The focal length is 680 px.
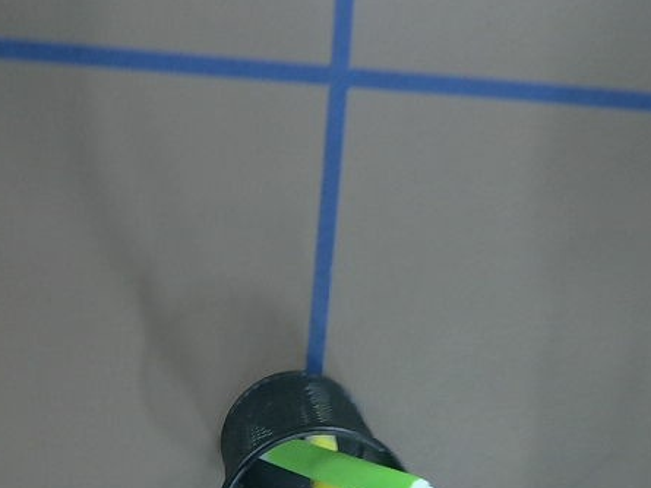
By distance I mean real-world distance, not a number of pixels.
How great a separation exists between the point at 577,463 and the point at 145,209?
0.300 m

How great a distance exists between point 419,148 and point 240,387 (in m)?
0.169

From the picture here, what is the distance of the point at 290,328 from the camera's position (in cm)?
38.5

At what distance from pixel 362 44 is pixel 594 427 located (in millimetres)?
266

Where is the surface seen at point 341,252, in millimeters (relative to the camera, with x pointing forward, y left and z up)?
(384, -9, -5)

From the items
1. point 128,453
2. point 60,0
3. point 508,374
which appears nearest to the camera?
point 60,0

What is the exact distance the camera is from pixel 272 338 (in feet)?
1.259

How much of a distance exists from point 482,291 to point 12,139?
272mm

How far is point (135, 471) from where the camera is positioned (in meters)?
0.378

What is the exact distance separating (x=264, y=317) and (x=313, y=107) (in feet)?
0.393

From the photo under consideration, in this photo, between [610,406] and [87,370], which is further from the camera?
[610,406]

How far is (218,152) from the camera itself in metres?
0.368

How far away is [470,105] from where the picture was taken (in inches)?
15.22

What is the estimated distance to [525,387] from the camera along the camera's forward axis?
16.08 inches

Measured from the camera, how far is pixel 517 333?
404mm

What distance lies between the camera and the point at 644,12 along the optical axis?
40.0cm

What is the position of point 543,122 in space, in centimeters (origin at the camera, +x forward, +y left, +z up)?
(39.4, -12.2, 6.8)

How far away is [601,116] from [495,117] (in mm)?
63

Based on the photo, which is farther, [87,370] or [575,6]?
[575,6]

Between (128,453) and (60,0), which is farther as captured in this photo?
(128,453)

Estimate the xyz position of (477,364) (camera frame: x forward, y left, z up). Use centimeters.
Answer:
(40.3, -8.9, -7.1)

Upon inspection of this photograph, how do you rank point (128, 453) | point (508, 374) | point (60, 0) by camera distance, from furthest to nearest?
point (508, 374), point (128, 453), point (60, 0)

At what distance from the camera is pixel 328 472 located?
0.973 feet
